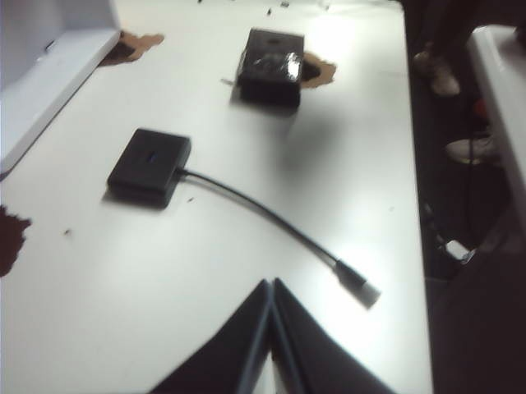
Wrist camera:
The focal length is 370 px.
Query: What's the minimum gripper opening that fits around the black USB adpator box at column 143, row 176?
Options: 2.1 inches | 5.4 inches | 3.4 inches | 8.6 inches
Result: 2.1 inches
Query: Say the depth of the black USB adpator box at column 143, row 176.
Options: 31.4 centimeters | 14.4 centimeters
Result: 31.4 centimeters
